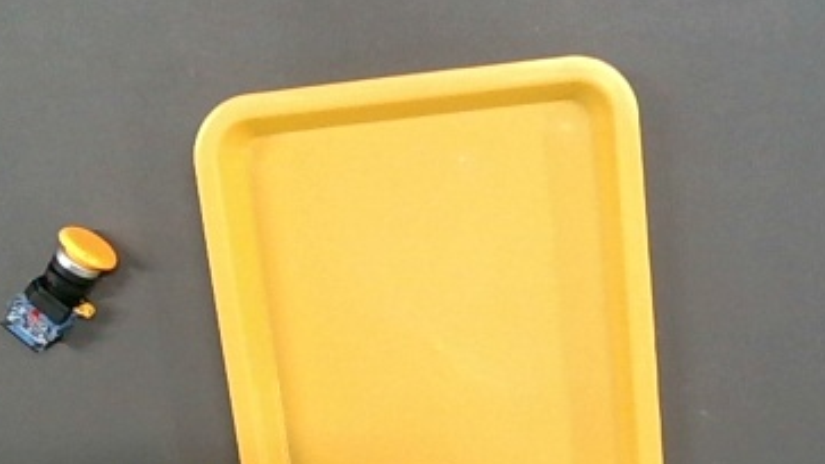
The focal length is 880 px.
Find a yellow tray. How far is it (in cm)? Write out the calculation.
Location: (435, 340)
Edges: (225, 364), (656, 316)
Size in the image = sqrt((656 - 225)^2 + (364 - 316)^2) = 434 px
Actual size: about 26.8 cm
Distance from the camera = focal length * actual size / size in the image = 880 * 26.8 / 434 = 54.3 cm
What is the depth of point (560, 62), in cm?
51.2
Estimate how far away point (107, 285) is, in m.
0.579
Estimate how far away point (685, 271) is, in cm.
55.4
